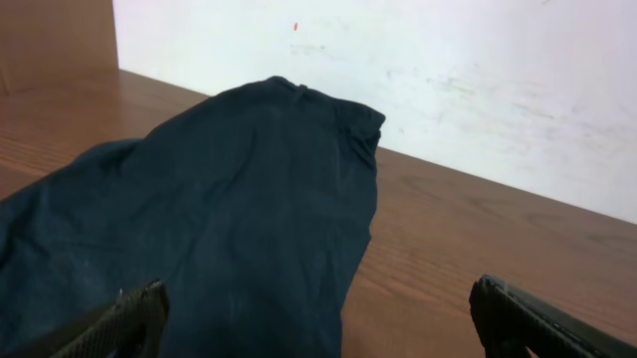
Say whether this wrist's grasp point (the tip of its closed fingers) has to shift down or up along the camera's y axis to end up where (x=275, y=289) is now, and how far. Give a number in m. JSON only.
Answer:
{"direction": "down", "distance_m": 0.055}

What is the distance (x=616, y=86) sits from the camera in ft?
1.62

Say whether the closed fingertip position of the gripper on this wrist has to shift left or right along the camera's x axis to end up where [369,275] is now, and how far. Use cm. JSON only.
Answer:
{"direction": "right", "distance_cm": 5.1}

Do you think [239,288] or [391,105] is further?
[391,105]

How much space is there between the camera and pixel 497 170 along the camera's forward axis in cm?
59.7

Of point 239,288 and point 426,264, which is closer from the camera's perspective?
point 239,288

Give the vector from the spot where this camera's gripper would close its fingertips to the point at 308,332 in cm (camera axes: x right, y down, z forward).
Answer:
(-0.9, 7.9, 14.3)

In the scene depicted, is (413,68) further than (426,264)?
Yes

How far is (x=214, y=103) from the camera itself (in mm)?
393

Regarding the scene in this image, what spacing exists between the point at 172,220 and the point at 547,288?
42.2 cm

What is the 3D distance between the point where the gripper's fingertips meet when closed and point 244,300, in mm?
169

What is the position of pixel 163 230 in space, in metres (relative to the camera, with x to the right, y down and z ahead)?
(-0.130, 0.042, 0.267)

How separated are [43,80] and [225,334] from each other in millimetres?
552

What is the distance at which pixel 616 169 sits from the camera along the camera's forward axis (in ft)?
1.82

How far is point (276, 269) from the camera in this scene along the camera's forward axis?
27.5cm

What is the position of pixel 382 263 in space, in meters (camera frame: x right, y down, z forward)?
(0.067, 0.091, 0.354)

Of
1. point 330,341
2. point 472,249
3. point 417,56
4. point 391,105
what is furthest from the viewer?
point 391,105

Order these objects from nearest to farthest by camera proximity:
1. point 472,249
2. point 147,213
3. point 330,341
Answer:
point 330,341 → point 147,213 → point 472,249

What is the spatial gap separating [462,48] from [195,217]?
47.3 cm

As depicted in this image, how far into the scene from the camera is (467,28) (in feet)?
1.64

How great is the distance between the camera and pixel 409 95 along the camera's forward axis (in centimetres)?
56.4

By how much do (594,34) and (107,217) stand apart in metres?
0.65

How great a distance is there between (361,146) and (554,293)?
29.5 cm

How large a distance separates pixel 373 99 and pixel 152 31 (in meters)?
0.43

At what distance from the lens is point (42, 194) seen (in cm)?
22.7

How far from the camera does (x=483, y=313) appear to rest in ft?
0.30

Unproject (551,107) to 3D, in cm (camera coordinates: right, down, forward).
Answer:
(38.0, -11.8, 52.8)
